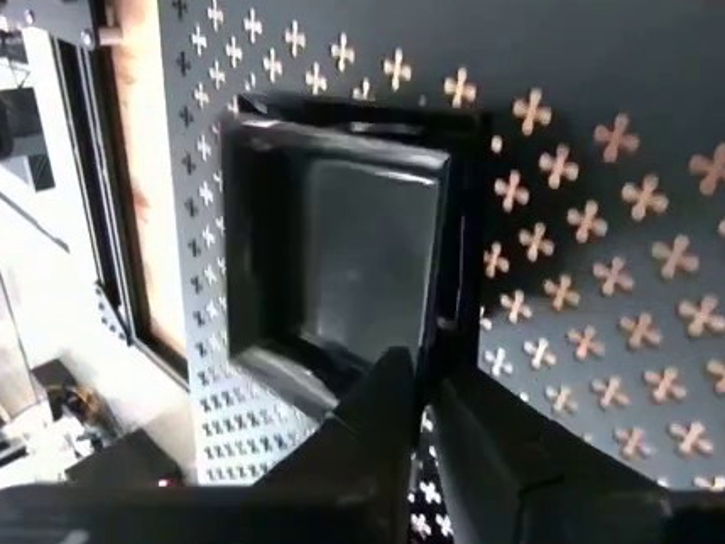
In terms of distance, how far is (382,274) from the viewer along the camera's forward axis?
0.388 ft

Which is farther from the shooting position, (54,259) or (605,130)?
(54,259)

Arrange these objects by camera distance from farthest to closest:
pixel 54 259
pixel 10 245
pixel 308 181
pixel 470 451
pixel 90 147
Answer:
pixel 10 245, pixel 54 259, pixel 90 147, pixel 308 181, pixel 470 451

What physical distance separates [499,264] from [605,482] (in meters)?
0.06

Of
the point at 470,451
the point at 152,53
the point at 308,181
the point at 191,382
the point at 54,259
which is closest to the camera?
the point at 470,451

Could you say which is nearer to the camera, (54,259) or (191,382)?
(191,382)

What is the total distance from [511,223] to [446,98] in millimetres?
29

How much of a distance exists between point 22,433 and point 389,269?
4.27m

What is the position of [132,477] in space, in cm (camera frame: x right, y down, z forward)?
(-129.0, 115.5, 308.0)

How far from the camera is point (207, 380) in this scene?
0.23 meters

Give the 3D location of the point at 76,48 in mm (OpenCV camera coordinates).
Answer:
(-245, -193, 478)

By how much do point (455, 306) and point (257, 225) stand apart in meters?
0.06

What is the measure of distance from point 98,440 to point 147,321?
3.35 meters

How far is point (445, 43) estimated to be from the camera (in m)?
0.11

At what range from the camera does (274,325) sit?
14.3 centimetres

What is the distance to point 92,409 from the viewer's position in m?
3.60

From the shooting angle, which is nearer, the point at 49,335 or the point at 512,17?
the point at 512,17

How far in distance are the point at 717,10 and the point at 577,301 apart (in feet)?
0.18

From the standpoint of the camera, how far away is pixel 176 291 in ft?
1.78

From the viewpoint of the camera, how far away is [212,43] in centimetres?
15.5

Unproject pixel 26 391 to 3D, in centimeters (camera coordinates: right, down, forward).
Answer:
(-233.0, 82.7, 382.6)

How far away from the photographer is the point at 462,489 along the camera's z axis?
0.08 m

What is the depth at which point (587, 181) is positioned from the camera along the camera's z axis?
9.8cm
